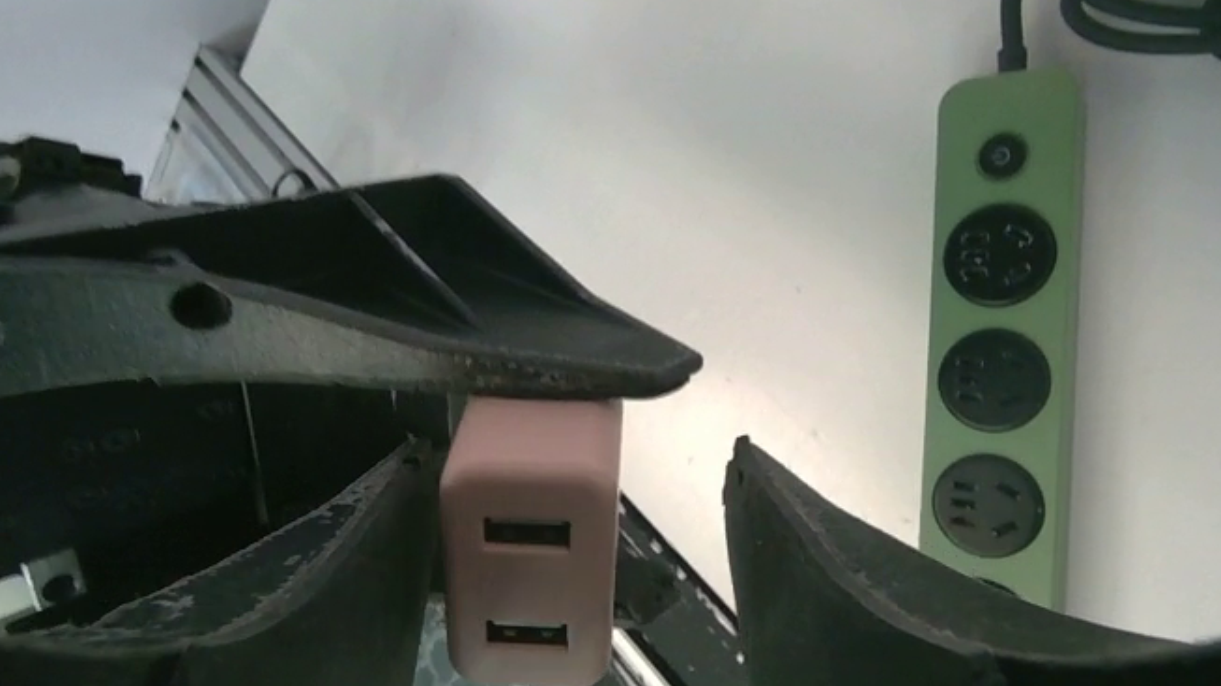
Tapping the green power strip on its left side as the camera sees it: will that move the green power strip away from the pink USB charger plug? Yes.
Measuring distance in pixels from the image's bottom edge, which of the pink USB charger plug or the green power strip is closer? The pink USB charger plug.
Scanning the photo from top to bottom, do you reach the pink USB charger plug before the green power strip? No.
At a constant speed, which of the pink USB charger plug or the green power strip would the camera reach sooner if heading straight for it? The pink USB charger plug.
Would turning the camera to the right make the green power strip drift toward the edge of the frame? No.
To focus on the green power strip instead of the pink USB charger plug, should a photographer set the lens farther or nearer? Farther.
